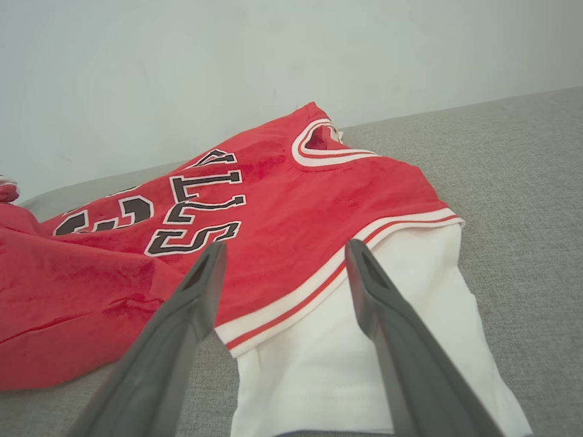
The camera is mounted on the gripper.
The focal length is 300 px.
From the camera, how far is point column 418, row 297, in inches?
Estimated at 5.9 in.
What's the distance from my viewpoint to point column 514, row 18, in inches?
I'd say 17.8 in.
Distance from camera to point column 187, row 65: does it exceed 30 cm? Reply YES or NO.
YES.
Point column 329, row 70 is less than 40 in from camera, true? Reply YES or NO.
YES.
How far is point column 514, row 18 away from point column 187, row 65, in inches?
Looks like 21.6 in.
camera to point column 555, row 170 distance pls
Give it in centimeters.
22.0 cm, roughly.
